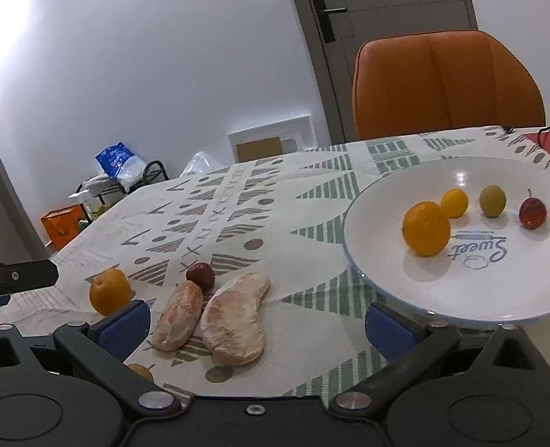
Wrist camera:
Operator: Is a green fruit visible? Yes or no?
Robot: yes
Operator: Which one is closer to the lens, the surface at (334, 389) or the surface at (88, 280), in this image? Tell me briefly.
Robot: It's the surface at (334, 389).
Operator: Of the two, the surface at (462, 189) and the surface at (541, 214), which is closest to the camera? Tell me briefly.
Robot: The surface at (541, 214).
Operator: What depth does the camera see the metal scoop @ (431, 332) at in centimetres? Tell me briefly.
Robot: This image doesn't seem to have a metal scoop in it.
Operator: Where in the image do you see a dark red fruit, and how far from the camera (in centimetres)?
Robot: (200, 277), 27.3 centimetres
